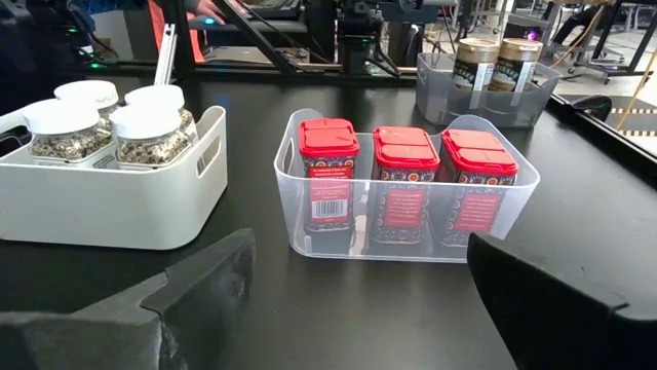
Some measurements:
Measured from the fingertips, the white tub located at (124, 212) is 8.1 inches away.
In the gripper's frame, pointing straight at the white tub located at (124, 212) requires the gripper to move down.
